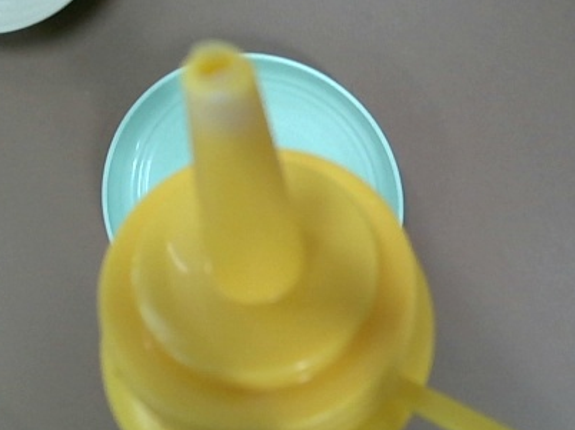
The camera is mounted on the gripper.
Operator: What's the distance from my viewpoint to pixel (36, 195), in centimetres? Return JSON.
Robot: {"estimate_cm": 41.0}
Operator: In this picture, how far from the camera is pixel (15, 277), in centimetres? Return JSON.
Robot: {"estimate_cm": 43.0}
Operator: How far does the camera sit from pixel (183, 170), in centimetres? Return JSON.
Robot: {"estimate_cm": 12.0}
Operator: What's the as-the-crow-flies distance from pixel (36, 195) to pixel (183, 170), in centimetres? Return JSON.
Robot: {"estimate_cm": 33.0}
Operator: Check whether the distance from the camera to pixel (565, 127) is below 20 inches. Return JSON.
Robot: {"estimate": true}
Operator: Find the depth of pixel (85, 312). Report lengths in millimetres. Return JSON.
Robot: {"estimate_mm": 429}
